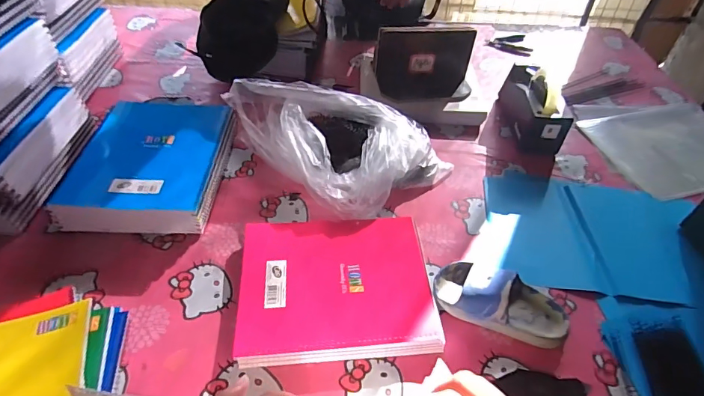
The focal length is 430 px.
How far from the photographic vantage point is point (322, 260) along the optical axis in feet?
1.98

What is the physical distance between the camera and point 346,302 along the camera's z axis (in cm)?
56.6

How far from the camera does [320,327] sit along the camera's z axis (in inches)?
21.52

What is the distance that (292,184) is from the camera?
72.9cm

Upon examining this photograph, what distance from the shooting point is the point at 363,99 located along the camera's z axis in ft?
2.41

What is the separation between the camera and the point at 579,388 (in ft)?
1.69

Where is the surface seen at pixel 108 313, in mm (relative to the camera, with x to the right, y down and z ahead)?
(-303, 143, 551)

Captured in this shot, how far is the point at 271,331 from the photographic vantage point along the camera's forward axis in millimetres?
540

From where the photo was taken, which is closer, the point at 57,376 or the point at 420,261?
the point at 57,376

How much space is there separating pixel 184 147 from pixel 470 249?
0.49 m

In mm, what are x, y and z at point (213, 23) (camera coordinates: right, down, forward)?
(-288, -365, 894)

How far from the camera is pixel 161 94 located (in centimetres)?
90.8

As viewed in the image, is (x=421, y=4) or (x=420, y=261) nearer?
(x=420, y=261)

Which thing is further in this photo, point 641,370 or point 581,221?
point 581,221

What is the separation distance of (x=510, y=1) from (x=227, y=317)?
5.708 feet

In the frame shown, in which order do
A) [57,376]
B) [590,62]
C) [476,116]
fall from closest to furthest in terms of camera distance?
[57,376]
[476,116]
[590,62]

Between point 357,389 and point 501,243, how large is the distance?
318 mm

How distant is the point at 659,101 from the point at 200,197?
40.60 inches

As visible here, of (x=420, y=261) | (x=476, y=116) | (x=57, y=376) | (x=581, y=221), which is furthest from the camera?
(x=476, y=116)

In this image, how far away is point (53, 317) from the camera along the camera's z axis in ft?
1.74

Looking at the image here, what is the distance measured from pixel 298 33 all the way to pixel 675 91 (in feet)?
2.94

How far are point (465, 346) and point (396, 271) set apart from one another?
0.428 feet

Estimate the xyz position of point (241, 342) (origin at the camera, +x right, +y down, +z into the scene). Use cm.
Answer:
(-13.3, 17.4, 52.7)
